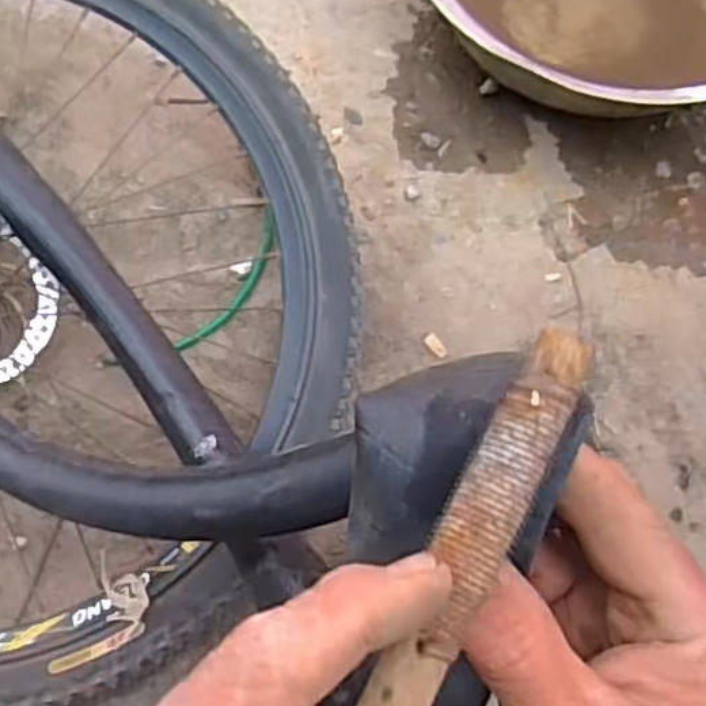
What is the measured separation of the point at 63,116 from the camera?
0.84m

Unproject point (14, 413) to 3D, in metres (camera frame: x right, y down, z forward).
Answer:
(-0.281, 0.050, 0.703)

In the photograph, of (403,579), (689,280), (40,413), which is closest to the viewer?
(403,579)

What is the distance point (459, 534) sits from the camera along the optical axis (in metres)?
0.22

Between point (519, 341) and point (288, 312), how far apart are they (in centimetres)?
20.4

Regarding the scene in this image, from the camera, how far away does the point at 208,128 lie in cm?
84.9

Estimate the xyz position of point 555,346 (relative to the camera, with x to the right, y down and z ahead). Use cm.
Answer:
(5.2, -0.2, 23.5)

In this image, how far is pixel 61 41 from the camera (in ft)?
2.87

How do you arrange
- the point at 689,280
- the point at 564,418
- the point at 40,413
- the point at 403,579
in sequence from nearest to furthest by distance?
the point at 403,579 < the point at 564,418 < the point at 40,413 < the point at 689,280

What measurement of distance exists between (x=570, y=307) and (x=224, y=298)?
306 mm

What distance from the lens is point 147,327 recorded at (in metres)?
0.62

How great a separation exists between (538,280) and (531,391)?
59.1 cm

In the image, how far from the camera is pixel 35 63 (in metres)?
0.87

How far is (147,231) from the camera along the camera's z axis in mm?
794

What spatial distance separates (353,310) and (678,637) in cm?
49.1

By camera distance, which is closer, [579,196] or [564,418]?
[564,418]

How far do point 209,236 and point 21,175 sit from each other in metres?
0.20

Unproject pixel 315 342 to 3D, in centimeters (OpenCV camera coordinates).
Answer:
(-3.2, -0.9, 70.8)

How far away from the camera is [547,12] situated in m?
0.90

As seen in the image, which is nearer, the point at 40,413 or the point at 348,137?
the point at 40,413

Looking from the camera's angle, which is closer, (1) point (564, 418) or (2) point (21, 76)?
(1) point (564, 418)

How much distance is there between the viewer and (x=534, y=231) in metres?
0.83

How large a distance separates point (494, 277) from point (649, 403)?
0.17 m
